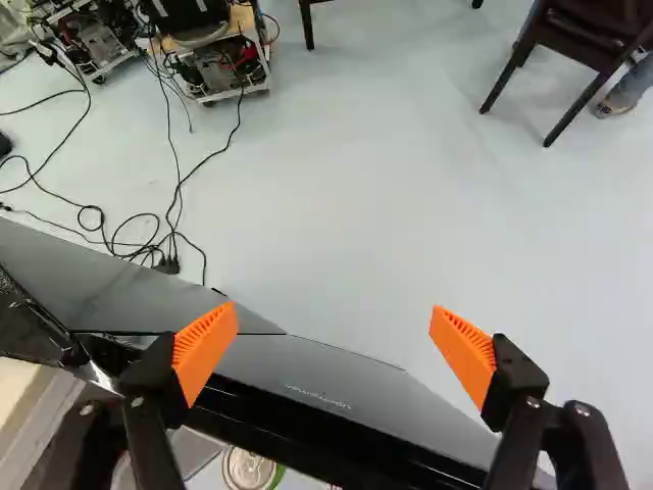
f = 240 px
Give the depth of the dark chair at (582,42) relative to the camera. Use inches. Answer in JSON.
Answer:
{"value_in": 33.0}
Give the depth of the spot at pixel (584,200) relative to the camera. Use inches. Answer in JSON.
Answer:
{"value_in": 41.9}
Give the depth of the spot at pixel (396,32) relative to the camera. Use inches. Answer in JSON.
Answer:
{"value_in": 59.2}
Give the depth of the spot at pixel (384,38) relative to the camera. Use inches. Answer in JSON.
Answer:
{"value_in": 58.9}
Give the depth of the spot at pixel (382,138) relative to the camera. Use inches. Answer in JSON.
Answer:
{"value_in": 49.3}
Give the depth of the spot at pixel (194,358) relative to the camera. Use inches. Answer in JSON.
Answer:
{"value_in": 4.9}
